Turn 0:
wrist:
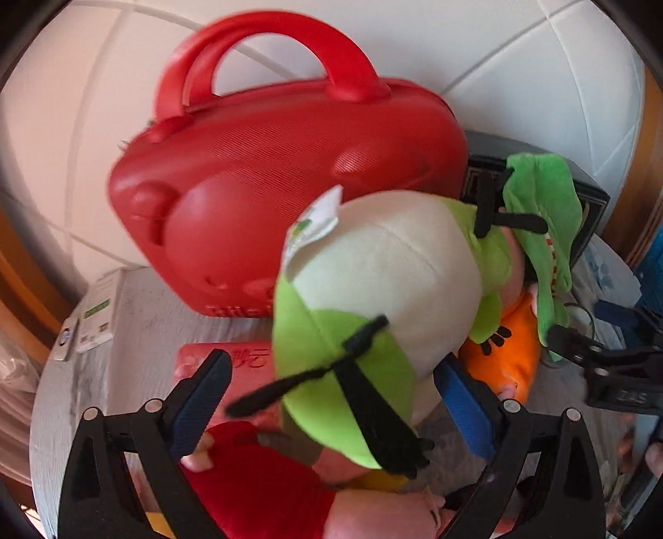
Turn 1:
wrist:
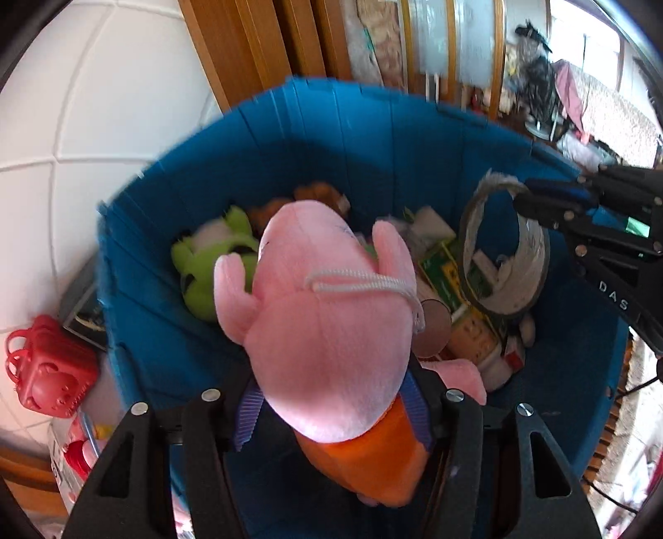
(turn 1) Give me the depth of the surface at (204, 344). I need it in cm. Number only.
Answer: 25.6
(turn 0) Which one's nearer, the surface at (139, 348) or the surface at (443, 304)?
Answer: surface at (443, 304)
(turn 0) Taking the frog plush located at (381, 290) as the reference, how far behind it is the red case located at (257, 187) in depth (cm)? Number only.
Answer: 5.5
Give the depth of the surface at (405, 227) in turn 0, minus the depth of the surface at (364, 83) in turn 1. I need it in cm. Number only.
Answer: -62.8
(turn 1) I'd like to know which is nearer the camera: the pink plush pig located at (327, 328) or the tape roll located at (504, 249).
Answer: pink plush pig
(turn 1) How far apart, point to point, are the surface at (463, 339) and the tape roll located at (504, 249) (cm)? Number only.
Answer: 13.2
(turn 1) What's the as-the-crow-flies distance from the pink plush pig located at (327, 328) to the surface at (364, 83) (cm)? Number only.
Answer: 96.5
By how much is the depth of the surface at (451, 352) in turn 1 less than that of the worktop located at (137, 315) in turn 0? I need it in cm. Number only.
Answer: 5.0
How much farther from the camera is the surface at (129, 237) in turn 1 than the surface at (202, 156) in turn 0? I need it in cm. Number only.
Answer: 13.9
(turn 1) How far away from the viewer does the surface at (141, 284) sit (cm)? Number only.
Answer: 21.4
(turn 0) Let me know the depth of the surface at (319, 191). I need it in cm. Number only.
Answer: 13.6
